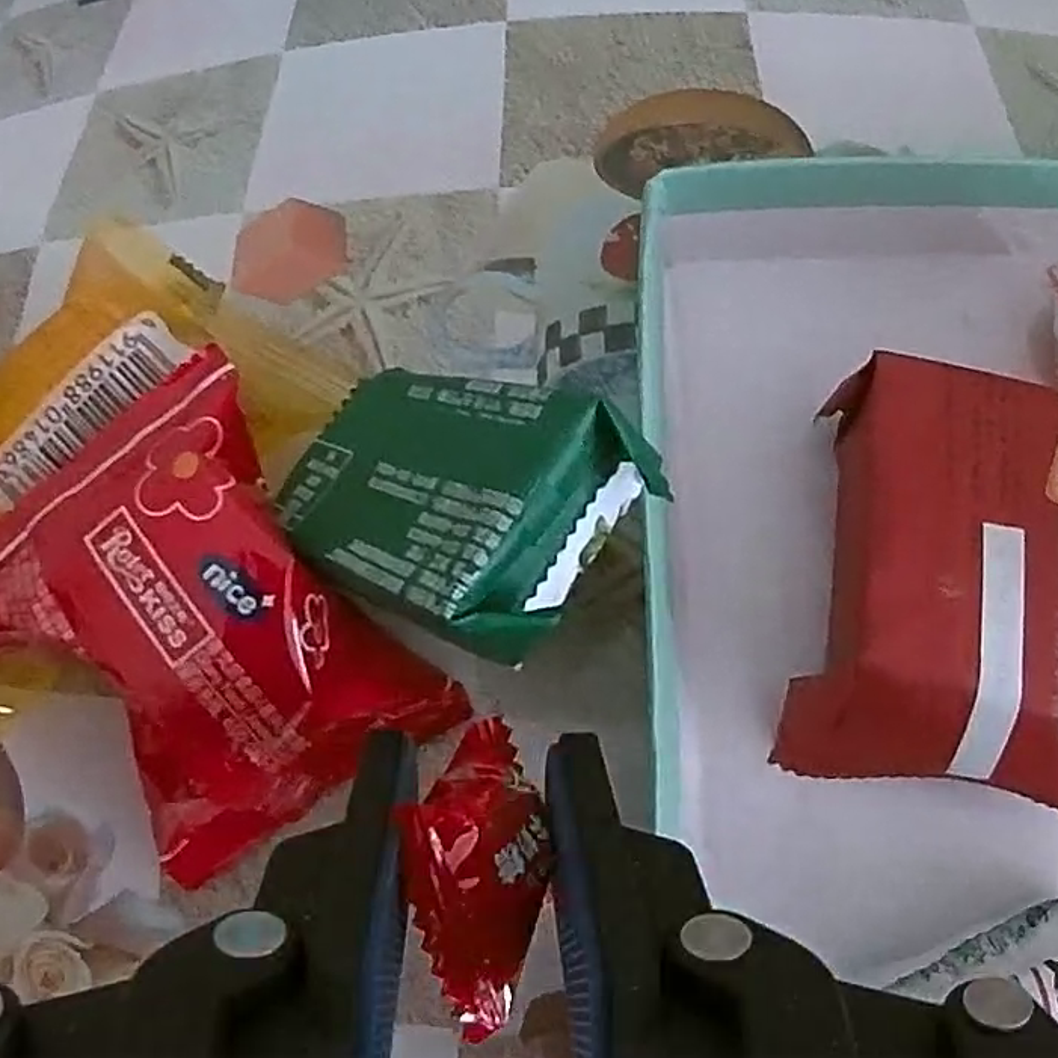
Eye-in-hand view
Q1. Does the red candy at <147, 557> need to move down or up in the image so that it reaches the yellow packet at <138, 313>?
A1. up

Q2. To get to the yellow packet at <138, 313> in this view, which way must the green packet at <456, 503> slide, left or right?
A2. left

Q3. Moving the green packet at <456, 503> toward the red candy at <147, 557>: is that a move to the left or to the right in this view?
A3. left

Q4. Is the green packet at <456, 503> too wide for a 5.2 centimetres grip? (Y/N)
A4. N

Q5. Ignoring horizontal offset, is the green packet at <456, 503> down or up from the yellow packet at <138, 313> in the frame?
A5. down

